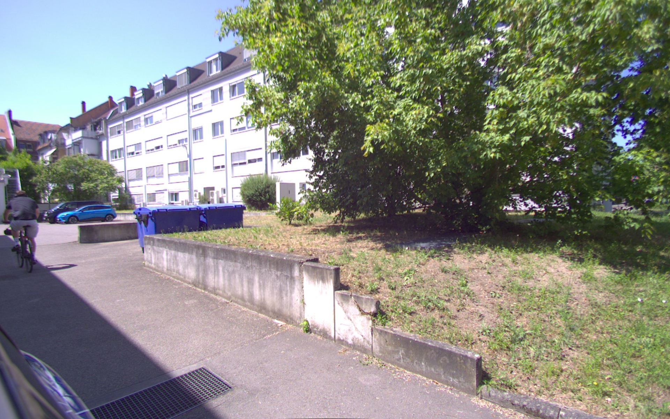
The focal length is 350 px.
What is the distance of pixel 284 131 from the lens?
648 cm

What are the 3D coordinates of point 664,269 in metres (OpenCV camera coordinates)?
(3.87, 0.68, 4.02)

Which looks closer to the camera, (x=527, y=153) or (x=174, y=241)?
(x=527, y=153)

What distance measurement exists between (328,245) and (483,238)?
95.0 inches

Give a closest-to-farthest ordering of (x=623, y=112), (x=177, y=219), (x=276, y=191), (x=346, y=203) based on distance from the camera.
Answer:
(x=623, y=112) → (x=346, y=203) → (x=177, y=219) → (x=276, y=191)

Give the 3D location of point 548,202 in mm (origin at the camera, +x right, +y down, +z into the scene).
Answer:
(3600, -93, 5734)

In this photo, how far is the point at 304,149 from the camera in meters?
7.84

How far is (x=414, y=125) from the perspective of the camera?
5431mm

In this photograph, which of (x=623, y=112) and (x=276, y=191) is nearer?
(x=623, y=112)

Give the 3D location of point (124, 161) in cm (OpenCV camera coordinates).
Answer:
(-2690, -601, 4562)

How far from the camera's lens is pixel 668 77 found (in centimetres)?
333

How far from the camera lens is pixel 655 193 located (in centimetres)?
512

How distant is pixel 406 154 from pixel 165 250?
495 cm

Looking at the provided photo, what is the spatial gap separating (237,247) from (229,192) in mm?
27971

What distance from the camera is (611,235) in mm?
5703

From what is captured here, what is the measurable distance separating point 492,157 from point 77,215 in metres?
33.9

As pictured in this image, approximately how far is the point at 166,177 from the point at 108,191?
10.3m

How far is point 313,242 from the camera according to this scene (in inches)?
216

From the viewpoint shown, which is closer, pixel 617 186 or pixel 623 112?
pixel 617 186

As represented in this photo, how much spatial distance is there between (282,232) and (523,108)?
16.0ft

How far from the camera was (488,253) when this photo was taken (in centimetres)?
463

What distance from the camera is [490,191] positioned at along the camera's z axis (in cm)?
624

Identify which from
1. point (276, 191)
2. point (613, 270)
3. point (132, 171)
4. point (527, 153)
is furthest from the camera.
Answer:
point (132, 171)
